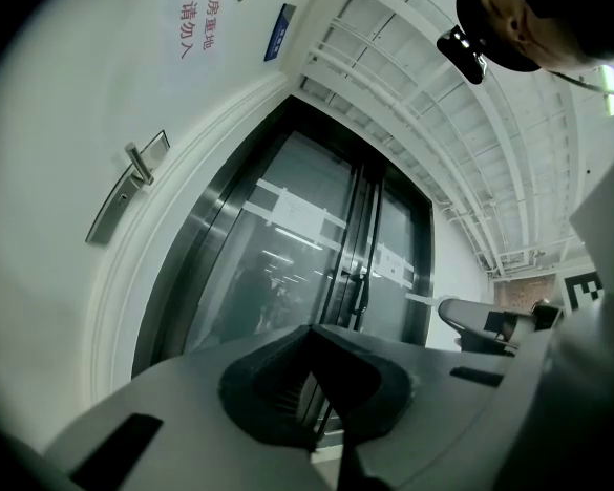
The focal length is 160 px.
### camera to the spot at pixel (x=213, y=193) distance pls
a. 52.9 inches
b. 111.8 inches
c. 236.2 inches
d. 25.1 inches
d

### Distance of the spot at pixel (x=392, y=295) from the lens?
a. 72.2 inches
b. 42.1 inches
b

### I want to know how far the spot at pixel (x=195, y=343) is from the camera.
a. 34.3 inches
b. 21.8 inches
c. 53.9 inches
b

### is the spot at pixel (x=411, y=185) nearer to camera compared to the spot at pixel (x=433, y=336)
a. No
b. Yes
a

